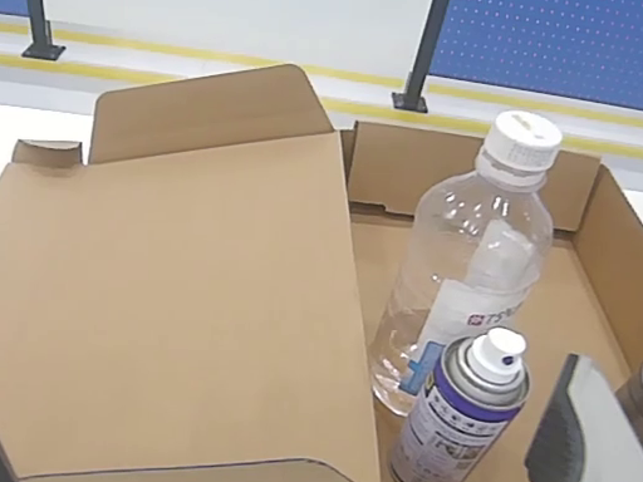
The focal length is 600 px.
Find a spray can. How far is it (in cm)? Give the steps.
Location: (477, 384)
Opposite edges: (424, 390), (500, 433)
Size in the image = sqrt((500 - 424)^2 + (433 - 390)^2) = 87 px
Actual size ≈ 3.9 cm
Depth = focal length * actual size / size in the image = 600 * 3.9 / 87 = 26.9 cm
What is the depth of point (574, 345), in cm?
42.5
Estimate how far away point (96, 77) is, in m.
2.21
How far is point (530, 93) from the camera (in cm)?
233.7
